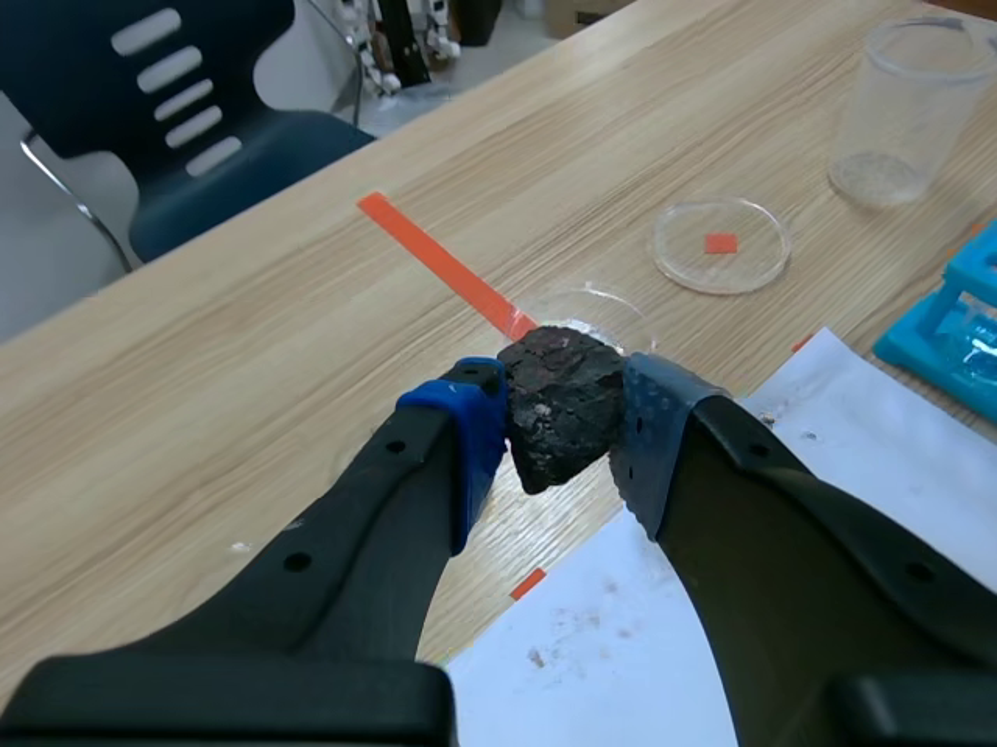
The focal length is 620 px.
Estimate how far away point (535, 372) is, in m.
0.132
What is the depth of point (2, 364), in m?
0.424
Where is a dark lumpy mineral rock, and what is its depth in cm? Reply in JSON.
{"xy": [566, 377], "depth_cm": 12.8}
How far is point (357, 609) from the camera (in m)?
0.075
